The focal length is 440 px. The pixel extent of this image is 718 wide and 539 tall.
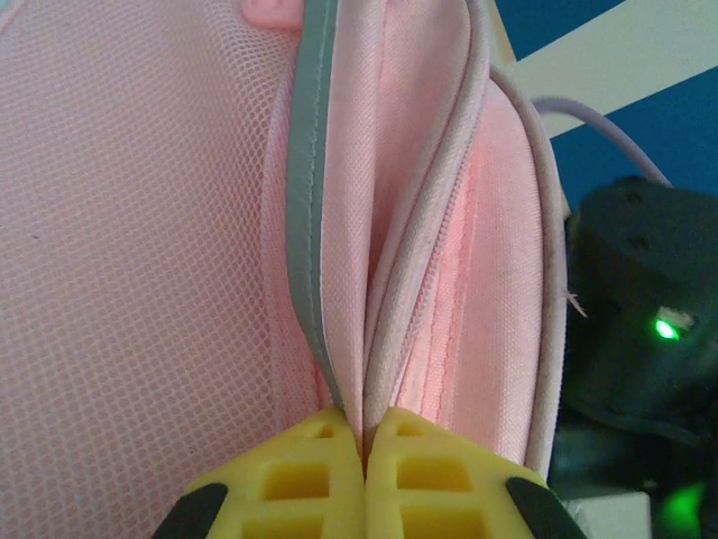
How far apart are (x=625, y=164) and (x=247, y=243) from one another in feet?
1.82

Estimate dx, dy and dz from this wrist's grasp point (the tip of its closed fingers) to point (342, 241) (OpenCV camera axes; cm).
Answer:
(-0.5, -4.1, 0.1)

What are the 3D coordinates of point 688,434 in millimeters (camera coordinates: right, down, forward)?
(101, 51, 134)

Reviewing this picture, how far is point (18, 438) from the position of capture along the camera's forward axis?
0.11 meters

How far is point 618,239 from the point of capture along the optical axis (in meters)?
0.12

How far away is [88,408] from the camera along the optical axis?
0.11m

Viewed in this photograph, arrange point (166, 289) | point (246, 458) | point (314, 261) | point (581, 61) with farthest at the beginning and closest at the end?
point (581, 61) → point (166, 289) → point (314, 261) → point (246, 458)

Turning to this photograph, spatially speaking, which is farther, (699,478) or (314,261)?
(699,478)

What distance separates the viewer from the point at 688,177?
505 mm

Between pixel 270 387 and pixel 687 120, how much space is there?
0.58 m

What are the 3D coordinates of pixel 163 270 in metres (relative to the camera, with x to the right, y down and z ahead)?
(-0.056, 0.000, 0.126)

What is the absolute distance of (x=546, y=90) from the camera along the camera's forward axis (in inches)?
22.24

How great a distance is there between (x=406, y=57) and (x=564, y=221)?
0.07 meters

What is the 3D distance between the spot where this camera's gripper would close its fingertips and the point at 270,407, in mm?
30

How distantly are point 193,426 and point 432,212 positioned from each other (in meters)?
0.08

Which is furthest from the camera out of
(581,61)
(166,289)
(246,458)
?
(581,61)

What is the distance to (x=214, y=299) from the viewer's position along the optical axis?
12.3cm

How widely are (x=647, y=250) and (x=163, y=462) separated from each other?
0.433 ft

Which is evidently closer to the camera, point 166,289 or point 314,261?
point 314,261

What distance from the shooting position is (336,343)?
0.295 feet

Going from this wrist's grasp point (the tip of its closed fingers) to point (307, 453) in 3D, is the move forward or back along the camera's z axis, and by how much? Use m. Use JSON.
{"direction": "back", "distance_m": 0.021}

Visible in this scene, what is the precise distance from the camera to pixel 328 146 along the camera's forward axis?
0.10m

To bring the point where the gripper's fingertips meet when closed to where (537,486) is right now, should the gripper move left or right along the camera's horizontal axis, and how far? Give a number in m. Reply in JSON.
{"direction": "right", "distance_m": 0.024}

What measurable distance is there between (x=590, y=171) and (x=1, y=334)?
0.61 meters

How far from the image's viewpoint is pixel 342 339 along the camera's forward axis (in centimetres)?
8.9

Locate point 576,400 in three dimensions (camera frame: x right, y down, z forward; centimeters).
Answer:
(6.8, 4.1, 13.8)
